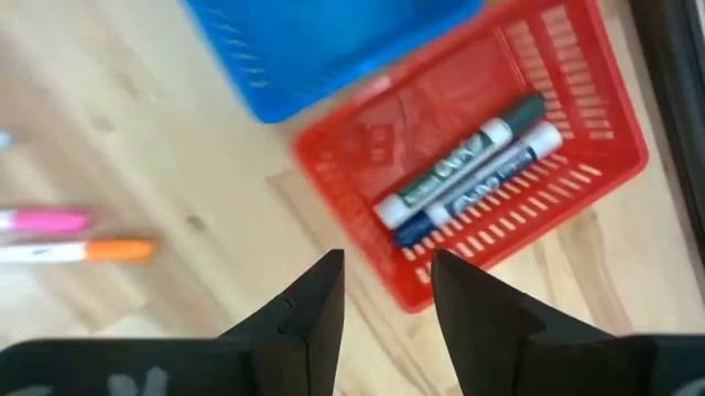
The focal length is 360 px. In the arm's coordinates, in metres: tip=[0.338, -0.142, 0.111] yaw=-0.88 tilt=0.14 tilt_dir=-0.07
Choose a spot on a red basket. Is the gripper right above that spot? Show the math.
Red basket: pixel (532, 47)
Spot straight below the gripper: (353, 180)
Gap right in the picture: about 0.099 m
Gap up in the picture: about 0.078 m
Picture right, in the arm's axes = (cos(yaw), sin(yaw)) = (cos(-0.88), sin(-0.88)) = (0.637, -0.771)
Picture up, in the arm's axes = (-sin(yaw), cos(yaw)) = (0.771, 0.637)
Move = gap right * picture right + gap up * picture up = 0.099 * (0.637, -0.771) + 0.078 * (0.771, 0.637) = (0.123, -0.027) m
Target = tip + move = (0.338, -0.142) + (0.123, -0.027) = (0.461, -0.169) m
Distance to move = sqrt(0.123^2 + (-0.027)^2) = 0.126 m
Lined up (within 0.02 m)? 0.126 >= 0.02, so no
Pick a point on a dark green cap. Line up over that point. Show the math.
Dark green cap: pixel (520, 117)
Spot straight below the gripper: (353, 180)
Gap right in the picture: about 0.099 m
Gap up in the picture: about 0.039 m
Picture right, in the arm's axes = (cos(yaw), sin(yaw)) = (cos(-0.88), sin(-0.88)) = (0.637, -0.771)
Picture up, in the arm's axes = (-sin(yaw), cos(yaw)) = (0.771, 0.637)
Move = gap right * picture right + gap up * picture up = 0.099 * (0.637, -0.771) + 0.039 * (0.771, 0.637) = (0.093, -0.051) m
Target = tip + move = (0.338, -0.142) + (0.093, -0.051) = (0.431, -0.193) m
Distance to move = sqrt(0.093^2 + (-0.051)^2) = 0.106 m
Already lined up (within 0.02 m)? 0.106 >= 0.02, so no
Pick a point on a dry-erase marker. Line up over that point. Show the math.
Dry-erase marker: pixel (490, 139)
Spot straight below the gripper: (353, 180)
Gap right in the picture: about 0.079 m
Gap up in the picture: about 0.027 m
Picture right, in the arm's axes = (cos(yaw), sin(yaw)) = (cos(-0.88), sin(-0.88)) = (0.637, -0.771)
Picture up, in the arm's axes = (-sin(yaw), cos(yaw)) = (0.771, 0.637)
Move = gap right * picture right + gap up * picture up = 0.079 * (0.637, -0.771) + 0.027 * (0.771, 0.637) = (0.071, -0.044) m
Target = tip + move = (0.338, -0.142) + (0.071, -0.044) = (0.409, -0.186) m
Distance to move = sqrt(0.071^2 + (-0.044)^2) = 0.084 m
Already lined up (within 0.02 m)? 0.084 >= 0.02, so no
